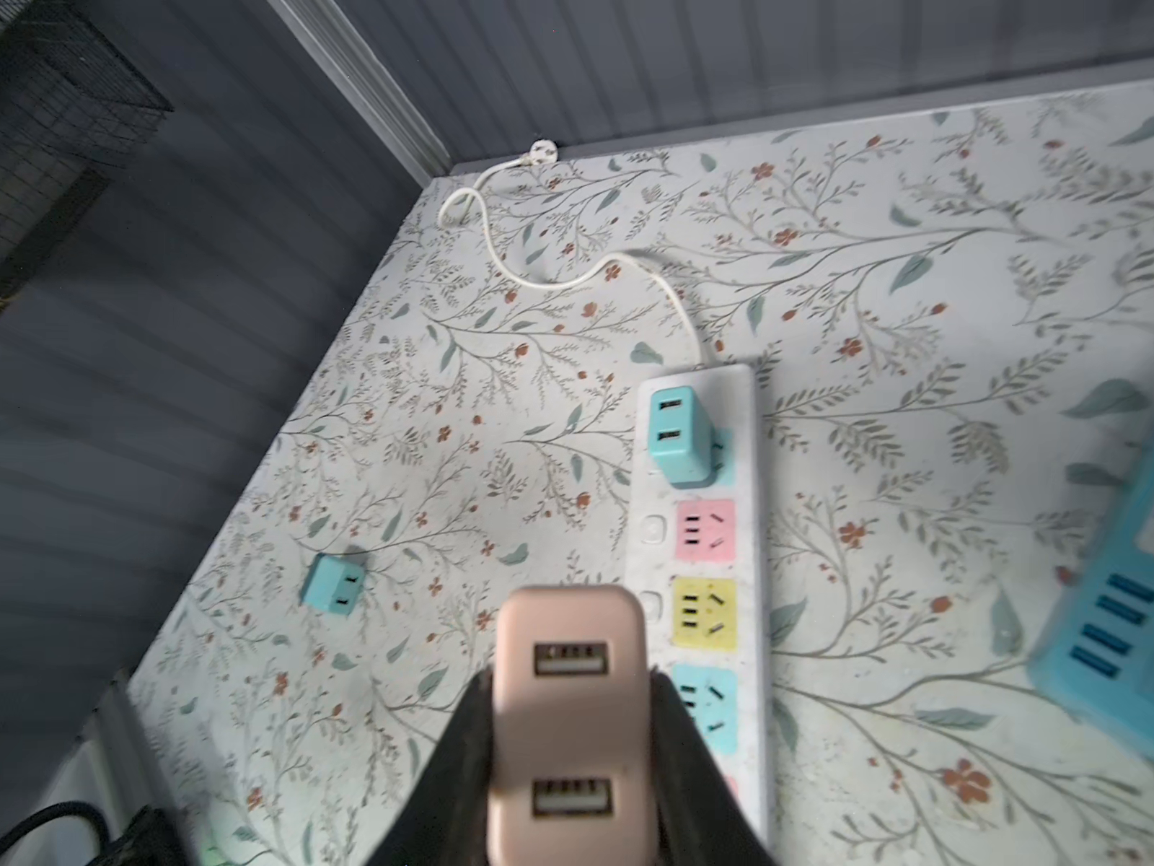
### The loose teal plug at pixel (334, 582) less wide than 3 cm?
no

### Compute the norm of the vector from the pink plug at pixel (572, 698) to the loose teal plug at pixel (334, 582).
approximately 40.6 cm

